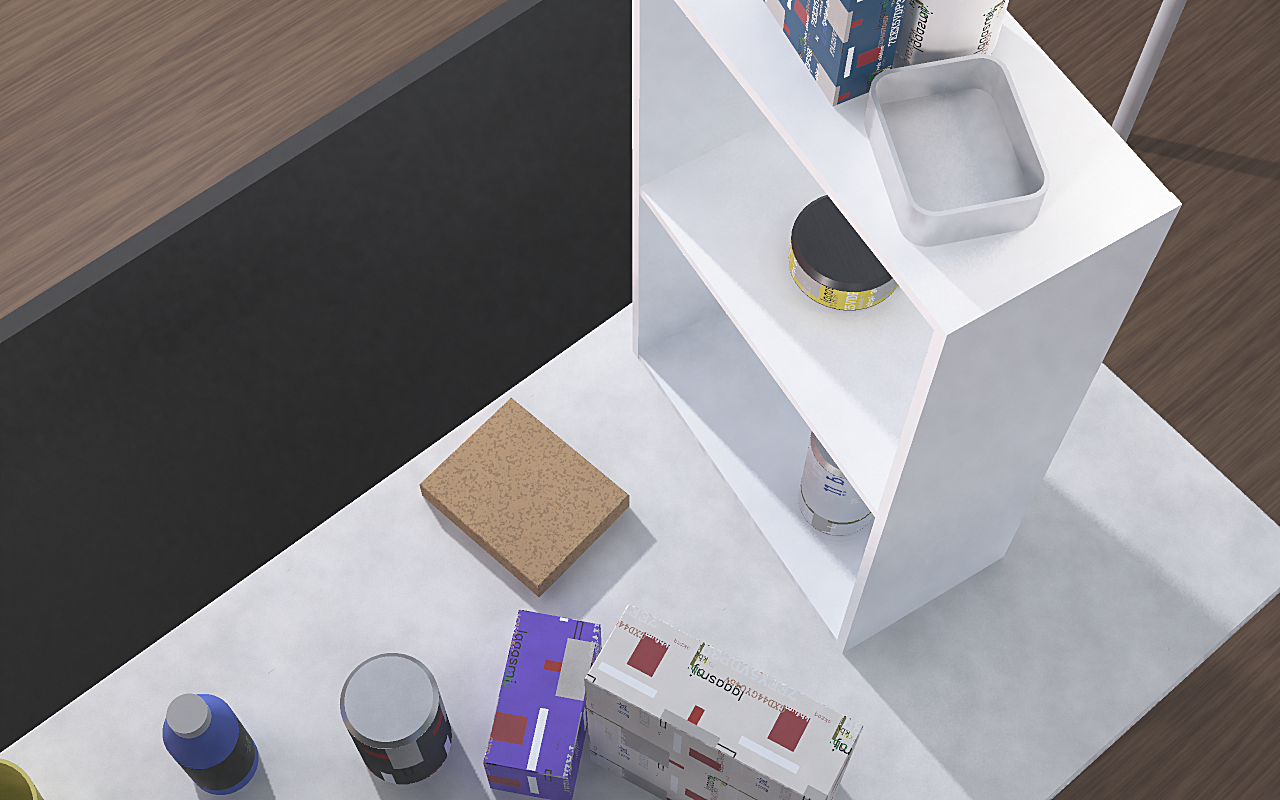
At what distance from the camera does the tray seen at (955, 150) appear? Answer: 0.99 m
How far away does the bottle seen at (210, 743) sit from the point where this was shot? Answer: 1.27 m
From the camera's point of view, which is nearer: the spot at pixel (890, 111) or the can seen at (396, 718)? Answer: the spot at pixel (890, 111)
